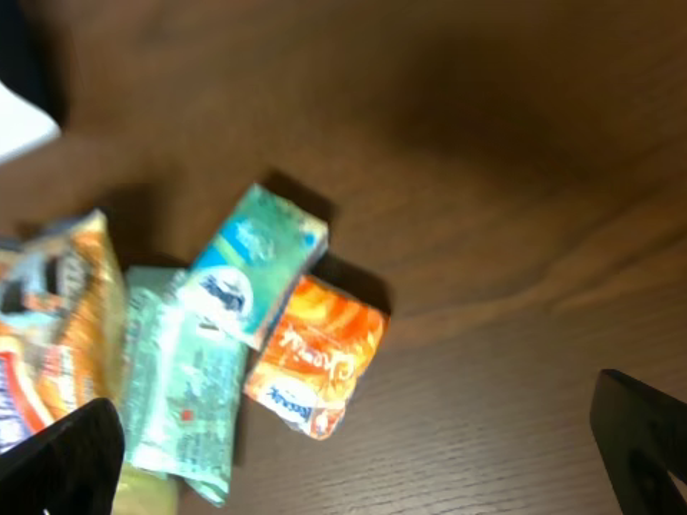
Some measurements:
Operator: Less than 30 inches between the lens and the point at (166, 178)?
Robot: yes
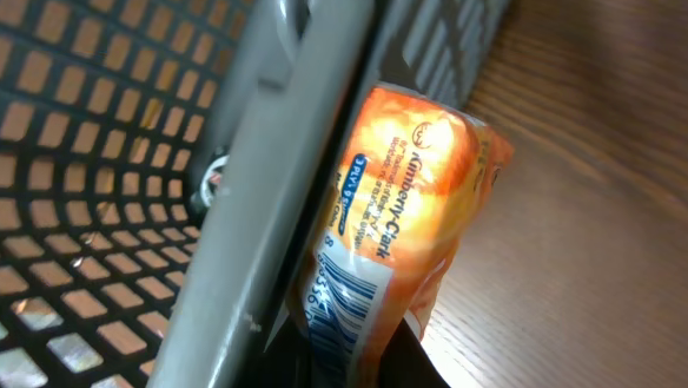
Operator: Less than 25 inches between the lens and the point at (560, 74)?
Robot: yes
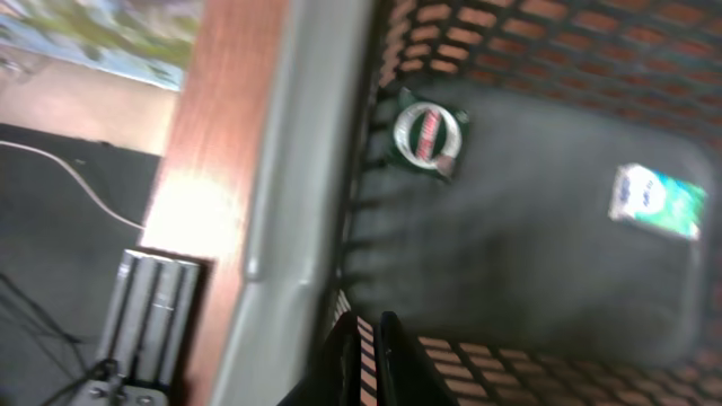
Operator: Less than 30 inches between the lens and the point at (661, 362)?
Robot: yes
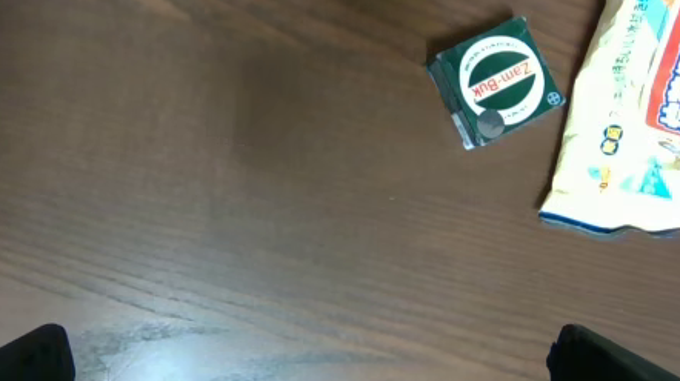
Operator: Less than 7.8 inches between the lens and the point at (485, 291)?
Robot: no
